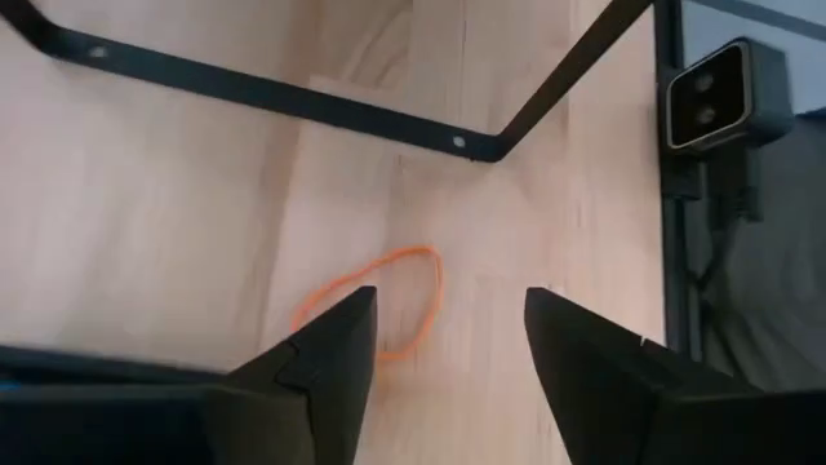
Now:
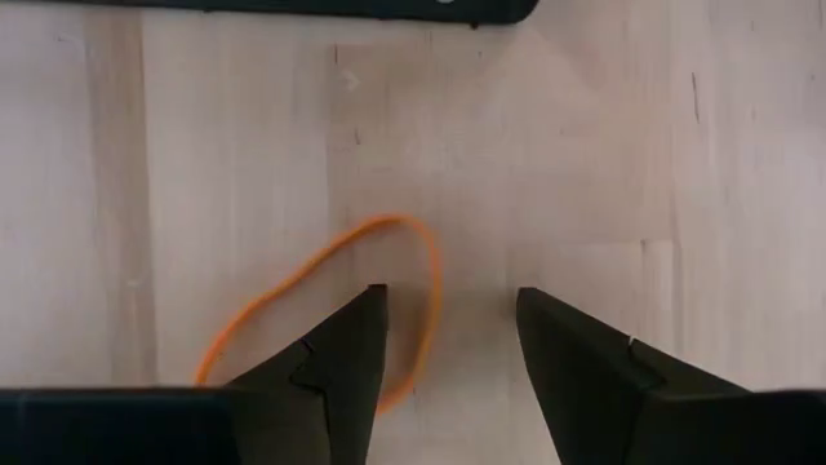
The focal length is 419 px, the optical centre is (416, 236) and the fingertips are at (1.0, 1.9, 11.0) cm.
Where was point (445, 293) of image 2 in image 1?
[444, 292]
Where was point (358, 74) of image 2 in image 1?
[410, 172]
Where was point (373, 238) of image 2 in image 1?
[406, 258]
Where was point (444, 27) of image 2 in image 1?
[456, 158]
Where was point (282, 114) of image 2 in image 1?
[366, 187]
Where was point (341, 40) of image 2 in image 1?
[403, 153]
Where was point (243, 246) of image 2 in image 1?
[332, 252]
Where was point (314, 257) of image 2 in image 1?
[372, 264]
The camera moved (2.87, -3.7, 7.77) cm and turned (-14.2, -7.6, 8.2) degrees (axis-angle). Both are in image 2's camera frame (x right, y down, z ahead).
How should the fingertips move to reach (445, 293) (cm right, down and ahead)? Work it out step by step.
Match in image 1: (444, 292)
Lens distortion: small
Without the rotation = (444, 292) rotated by (14.2, 7.6, -8.2) degrees = (501, 179)
Shift in y = 179 - 293 = -114 px
Pixels from centre = 179 - 236 = -57 px
Depth = (focal length * move down - pixels from centre * move ahead) / shift = (419 * (-3.7) - (-57) * 7.77) / (-114) = (-1550.3 - (-442.89)) / (-114) = -1107.41 / (-114) = 9.7 cm
Right of the camera = (x - centre x) * depth / focal length = (445 - 416) * 9.7 / 419 = 0.7 cm
Down from the camera = (y - centre y) * depth / focal length = (293 - 236) * 9.7 / 419 = 1.3 cm
From the fingertips = (right, down, depth) - fingertips = (0.7, 1.3, 9.7) - (1.0, 1.9, 11.0) = (-0.3, -0.6, -1.3) cm
Between the fingers? yes
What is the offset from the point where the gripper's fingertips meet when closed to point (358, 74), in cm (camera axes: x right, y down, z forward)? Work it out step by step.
Match in image 1: (410, 172)
Lens distortion: small
Without the rotation = (410, 172) rotated by (14.2, 7.6, -8.2) degrees = (450, 56)
Shift in x = 450 - 358 = 92 px
Pixels from centre = 450 - 416 = 34 px
Depth = (focal length * move right - pixels from centre * move ahead) / shift = (419 * 2.87 - 34 * 7.77) / 92 = (1202.53 - 264.18) / 92 = 938.35 / 92 = 10.2 cm
Right of the camera = (x - centre x) * depth / focal length = (358 - 416) * 10.2 / 419 = -1.4 cm
Down from the camera = (y - centre y) * depth / focal length = (74 - 236) * 10.2 / 419 = -3.9 cm
From the fingertips = (right, down, depth) - fingertips = (-1.4, -3.9, 10.2) - (1.0, 1.9, 11.0) = (-2.4, -5.8, -0.8) cm
Between the fingers? no
